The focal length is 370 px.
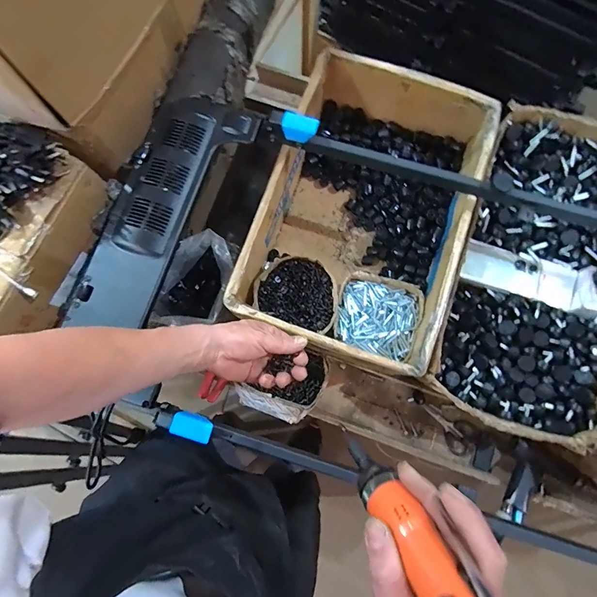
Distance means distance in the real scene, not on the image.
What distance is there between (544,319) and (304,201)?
0.535 meters

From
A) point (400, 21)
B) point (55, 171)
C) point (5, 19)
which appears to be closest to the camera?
point (5, 19)

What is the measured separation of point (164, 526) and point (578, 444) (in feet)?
2.040

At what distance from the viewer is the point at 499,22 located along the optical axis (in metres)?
1.155

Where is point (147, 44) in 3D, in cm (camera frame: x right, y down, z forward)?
(-24.9, -41.9, 60.5)

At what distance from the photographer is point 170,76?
2.274ft

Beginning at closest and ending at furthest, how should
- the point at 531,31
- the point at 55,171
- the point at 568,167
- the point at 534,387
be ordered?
the point at 55,171 → the point at 534,387 → the point at 568,167 → the point at 531,31

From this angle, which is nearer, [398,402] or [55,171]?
[55,171]

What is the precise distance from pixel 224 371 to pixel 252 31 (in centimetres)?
65.3

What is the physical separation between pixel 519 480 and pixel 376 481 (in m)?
0.566

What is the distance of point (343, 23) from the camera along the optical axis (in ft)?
5.062

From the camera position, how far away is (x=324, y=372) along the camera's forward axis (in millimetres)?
725

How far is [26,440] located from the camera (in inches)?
26.09

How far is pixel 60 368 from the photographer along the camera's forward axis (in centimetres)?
35.8

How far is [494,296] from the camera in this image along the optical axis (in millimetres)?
699

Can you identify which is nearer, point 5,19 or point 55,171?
point 5,19

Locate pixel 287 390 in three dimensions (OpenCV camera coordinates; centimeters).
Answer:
(-2.2, 17.8, 71.2)

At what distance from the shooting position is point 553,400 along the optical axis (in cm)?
64.6

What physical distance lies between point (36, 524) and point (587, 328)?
0.837 metres

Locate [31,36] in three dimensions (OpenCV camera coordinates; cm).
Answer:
(-32.4, -31.8, 44.5)

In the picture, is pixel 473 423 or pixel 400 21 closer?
pixel 473 423

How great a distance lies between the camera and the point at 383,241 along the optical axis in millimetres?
787

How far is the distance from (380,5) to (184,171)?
1.425 metres
